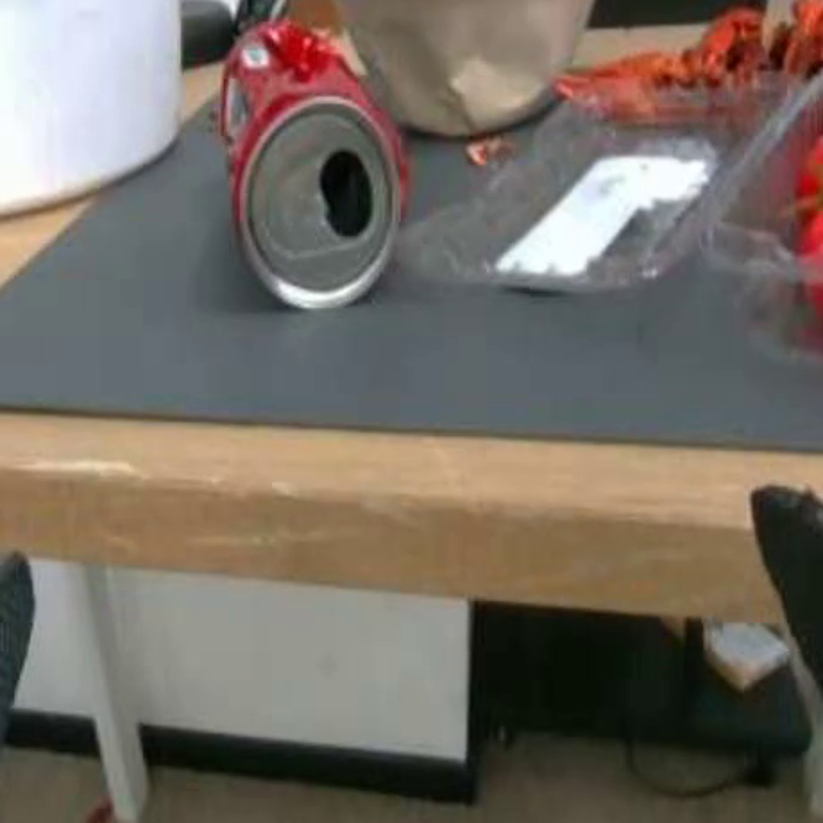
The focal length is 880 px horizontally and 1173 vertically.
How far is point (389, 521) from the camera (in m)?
0.218
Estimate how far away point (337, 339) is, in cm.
28.2
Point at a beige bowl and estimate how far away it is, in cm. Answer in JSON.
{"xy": [460, 15], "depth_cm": 40.1}
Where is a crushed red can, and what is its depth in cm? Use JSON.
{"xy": [317, 158], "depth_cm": 28.2}
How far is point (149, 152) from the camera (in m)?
0.447
